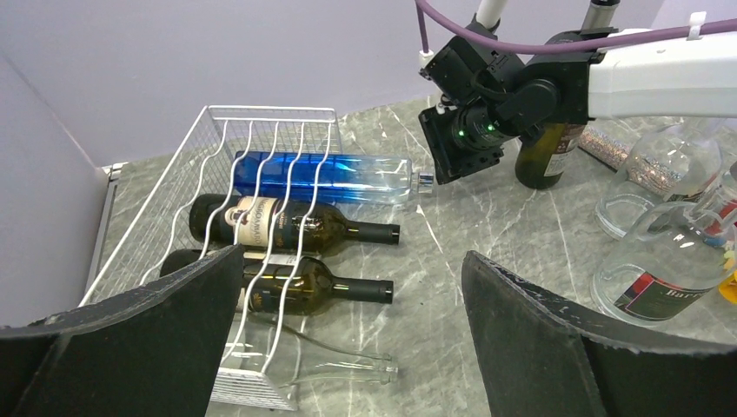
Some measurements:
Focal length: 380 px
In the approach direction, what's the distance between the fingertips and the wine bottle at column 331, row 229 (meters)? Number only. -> 0.22
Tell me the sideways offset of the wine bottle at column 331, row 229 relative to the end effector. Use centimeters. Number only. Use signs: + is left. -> +5
